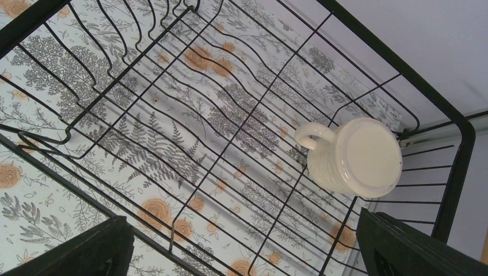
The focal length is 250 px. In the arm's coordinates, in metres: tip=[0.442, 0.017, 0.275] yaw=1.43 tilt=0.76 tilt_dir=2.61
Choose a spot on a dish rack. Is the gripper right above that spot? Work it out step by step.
Dish rack: pixel (171, 15)
Spot straight below the gripper: (190, 210)
Offset right in the picture ≈ -0.043 m
Offset up in the picture ≈ 0.295 m
Picture right, in the arm's axes = (cos(yaw), sin(yaw)) = (cos(1.43), sin(1.43)) = (0.140, 0.990)
Picture up, in the arm's axes = (-sin(yaw), cos(yaw)) = (-0.990, 0.140)
Move = offset right × picture right + offset up × picture up = -0.043 × (0.140, 0.990) + 0.295 × (-0.990, 0.140) = (-0.298, -0.001) m
Goal = tip + move = (0.442, 0.017) + (-0.298, -0.001) = (0.144, 0.016) m
Distance to move = √((-0.298)² + (-0.001)²) = 0.298 m
Lined up (within 0.02 m)? 0.298 ≥ 0.02, so no
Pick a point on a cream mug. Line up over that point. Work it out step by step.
Cream mug: pixel (354, 153)
Spot straight below the gripper: (190, 210)
Offset right in the picture ≈ 0.184 m
Offset up in the picture ≈ 0.067 m
Picture right, in the arm's axes = (cos(yaw), sin(yaw)) = (cos(1.43), sin(1.43)) = (0.140, 0.990)
Picture up, in the arm's axes = (-sin(yaw), cos(yaw)) = (-0.990, 0.140)
Move = offset right × picture right + offset up × picture up = 0.184 × (0.140, 0.990) + 0.067 × (-0.990, 0.140) = (-0.041, 0.192) m
Goal = tip + move = (0.442, 0.017) + (-0.041, 0.192) = (0.401, 0.209) m
Distance to move = √((-0.041)² + 0.192²) = 0.196 m
Lined up before the move (within 0.02 m)? 0.196 ≥ 0.02, so no
